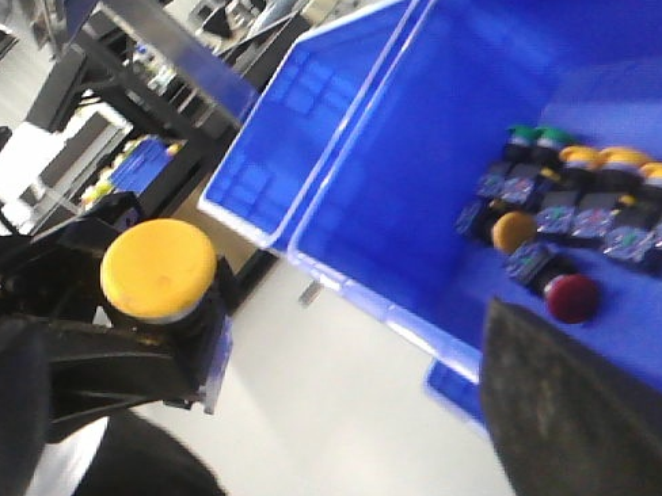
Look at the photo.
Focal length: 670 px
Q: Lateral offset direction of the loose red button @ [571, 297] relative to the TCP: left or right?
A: right
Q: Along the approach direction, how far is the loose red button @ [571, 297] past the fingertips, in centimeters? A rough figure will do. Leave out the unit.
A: 33
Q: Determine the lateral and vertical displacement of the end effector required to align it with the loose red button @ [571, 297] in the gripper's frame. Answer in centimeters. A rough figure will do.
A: right 23, then down 18
